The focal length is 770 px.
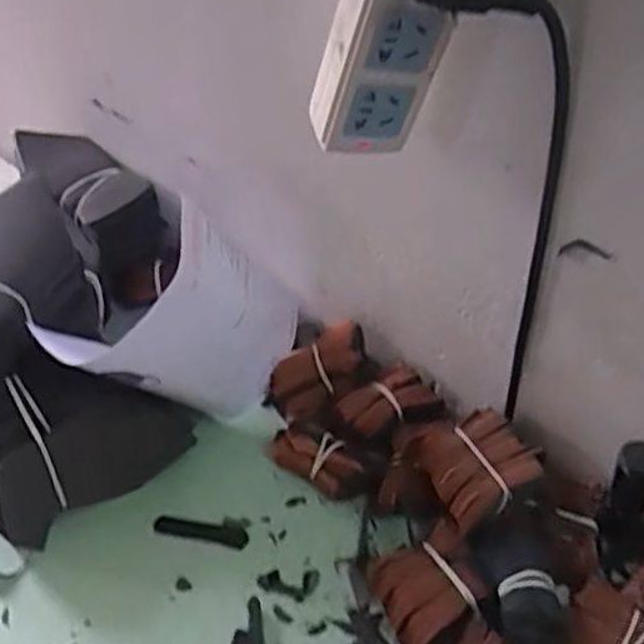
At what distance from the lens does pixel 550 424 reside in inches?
21.03

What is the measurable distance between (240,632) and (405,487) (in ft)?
0.48

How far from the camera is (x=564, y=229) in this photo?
0.43 m

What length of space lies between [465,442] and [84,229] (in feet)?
1.17

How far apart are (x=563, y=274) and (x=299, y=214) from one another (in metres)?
0.20

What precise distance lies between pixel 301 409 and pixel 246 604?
15.2cm

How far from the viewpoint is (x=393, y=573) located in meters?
0.48

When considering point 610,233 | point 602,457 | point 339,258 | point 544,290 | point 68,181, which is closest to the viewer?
point 610,233

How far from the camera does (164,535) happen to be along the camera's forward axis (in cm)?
52.5

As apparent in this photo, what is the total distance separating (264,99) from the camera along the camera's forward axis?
1.900 ft

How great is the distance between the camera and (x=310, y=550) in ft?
1.70

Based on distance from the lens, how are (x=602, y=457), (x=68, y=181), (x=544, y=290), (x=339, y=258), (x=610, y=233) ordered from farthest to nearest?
(x=68, y=181)
(x=339, y=258)
(x=602, y=457)
(x=544, y=290)
(x=610, y=233)

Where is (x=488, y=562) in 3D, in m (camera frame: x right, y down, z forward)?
(0.103, 0.148, 0.478)

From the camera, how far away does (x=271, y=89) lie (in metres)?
0.57

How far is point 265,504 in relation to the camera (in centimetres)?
54.4

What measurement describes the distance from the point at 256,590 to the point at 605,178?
324mm

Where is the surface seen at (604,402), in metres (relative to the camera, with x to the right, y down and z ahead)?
(0.177, 0.050, 0.492)

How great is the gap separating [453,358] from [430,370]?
0.03 meters

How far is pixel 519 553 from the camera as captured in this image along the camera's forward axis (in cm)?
48.5

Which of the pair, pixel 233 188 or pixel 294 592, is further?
pixel 233 188

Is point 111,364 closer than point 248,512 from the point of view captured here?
Yes

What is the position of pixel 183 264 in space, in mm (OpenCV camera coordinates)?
(-88, -36, 486)

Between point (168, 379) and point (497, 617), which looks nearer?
point (497, 617)
